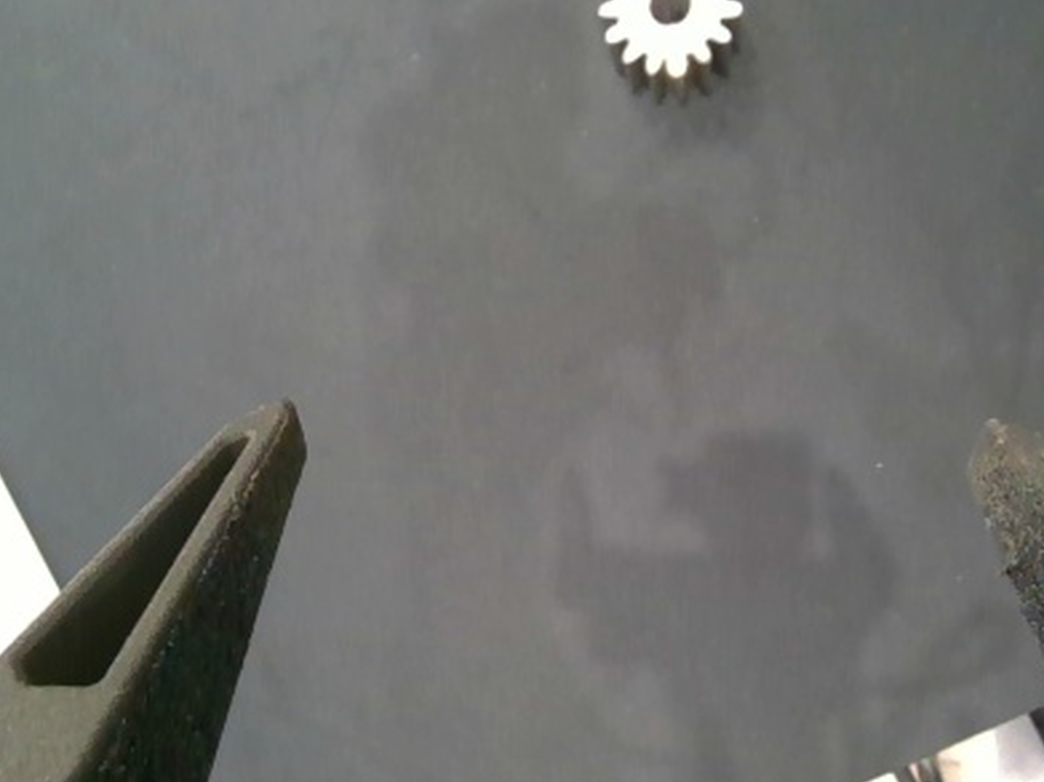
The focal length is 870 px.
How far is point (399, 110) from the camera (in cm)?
36.4
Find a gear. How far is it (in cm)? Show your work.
Pixel: (668, 36)
Edges: (607, 41), (732, 41)
Apparent span = 732 - 607 = 125 px
Physical span ~ 4.6 cm
Distance from the camera = focal length * physical span / apparent span = 870 * 4.6 / 125 = 32.0 cm
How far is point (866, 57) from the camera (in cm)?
33.4
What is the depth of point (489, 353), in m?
0.366
